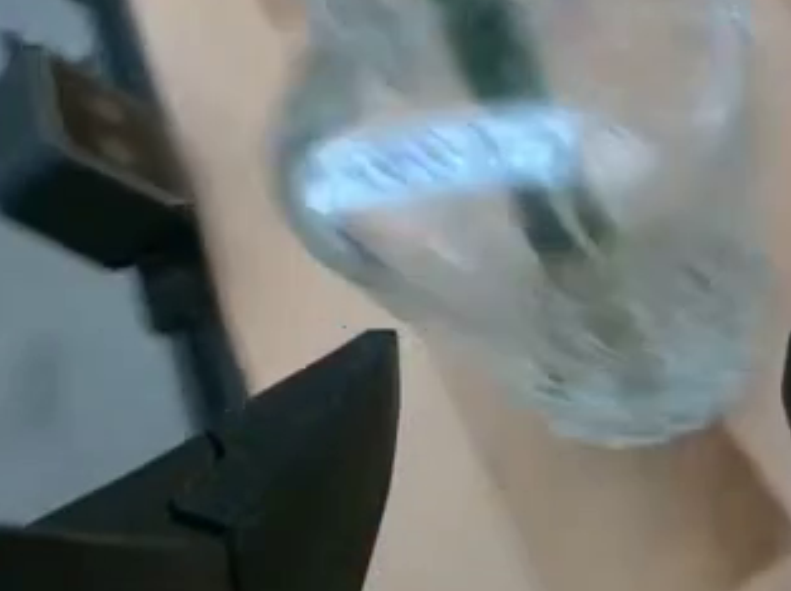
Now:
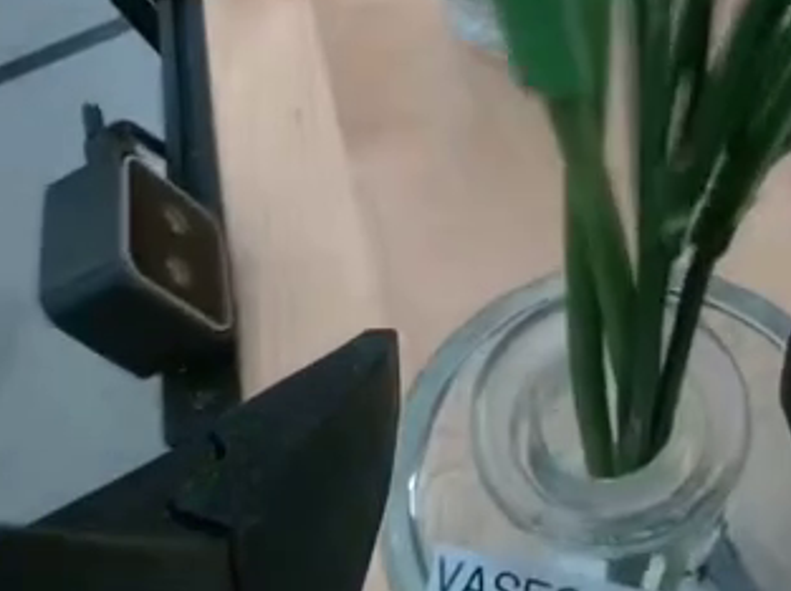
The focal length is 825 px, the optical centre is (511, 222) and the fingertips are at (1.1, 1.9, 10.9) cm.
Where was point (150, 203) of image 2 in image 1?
[80, 98]
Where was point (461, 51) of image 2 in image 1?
out of view
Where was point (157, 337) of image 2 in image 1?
[118, 226]
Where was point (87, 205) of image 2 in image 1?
[12, 105]
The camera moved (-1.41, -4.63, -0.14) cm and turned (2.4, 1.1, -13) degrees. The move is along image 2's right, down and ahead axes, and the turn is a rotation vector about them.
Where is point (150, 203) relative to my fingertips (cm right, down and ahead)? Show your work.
Same point in image 1: (80, 98)
Lens distortion: small
Without the rotation = (80, 98) rotated by (-2.4, -1.1, 13) degrees = (99, 36)
Disparity in y = 36 - 203 = -167 px
Pixels from centre = 36 - 222 = -186 px
Depth = (focal length * move down - pixels from centre * move ahead) / disparity = (825 * (-4.63) - (-186) * (-0.14)) / (-167) = (-3819.75 - 26.04) / (-167) = -3845.79 / (-167) = 23.0 cm
Right of the camera = (x - centre x) * depth / focal length = (150 - 511) * 23.0 / 825 = -10.1 cm
Down from the camera = (y - centre y) * depth / focal length = (203 - 222) * 23.0 / 825 = -0.5 cm
Offset = (right, down, depth) - fingertips = (-10.1, -0.5, 23.0) - (1.1, 1.9, 10.9) = (-11.2, -2.4, 12.1) cm
Between the fingers? no
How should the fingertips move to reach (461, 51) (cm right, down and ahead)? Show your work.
Same point in image 1: out of view, so can't triangulate
Estimated depth ≈ 28.3 cm
Right of the camera = (x - centre x) * depth / focal length = (461 - 511) * 28.3 / 825 = -1.7 cm
Down from the camera = (y - centre y) * depth / focal length = (51 - 222) * 28.3 / 825 = -5.9 cm
Offset = (right, down, depth) - fingertips = (-1.7, -5.9, 28.3) - (1.1, 1.9, 10.9) = (-2.8, -7.8, 17.4) cm
Between the fingers? no
